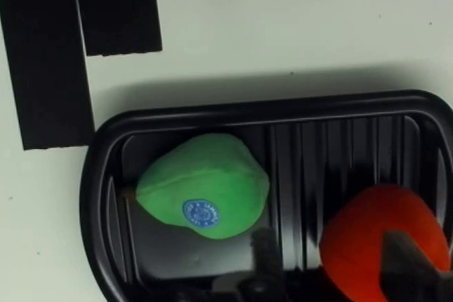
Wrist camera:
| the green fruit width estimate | 6.9 centimeters. |
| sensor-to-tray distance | 31.6 centimeters. |
